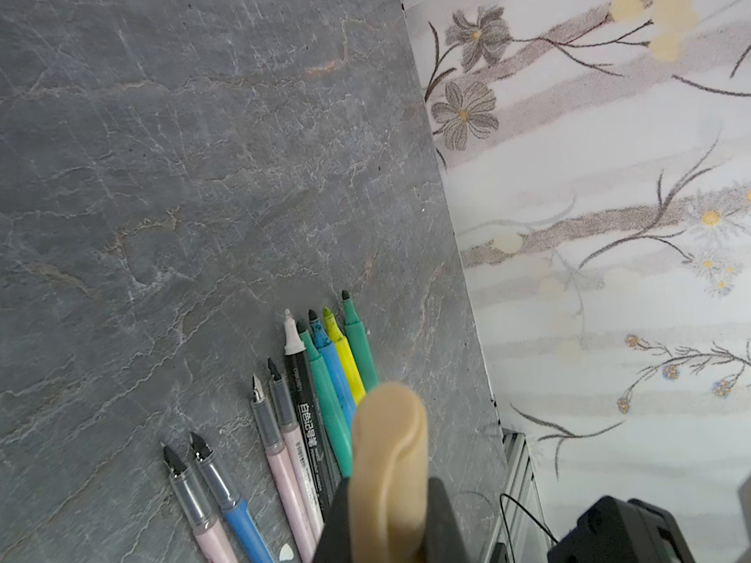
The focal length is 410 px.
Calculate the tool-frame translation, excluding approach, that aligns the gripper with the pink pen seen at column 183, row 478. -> Left: 98 mm, down: 89 mm.
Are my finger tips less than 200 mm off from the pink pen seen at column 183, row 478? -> Yes.
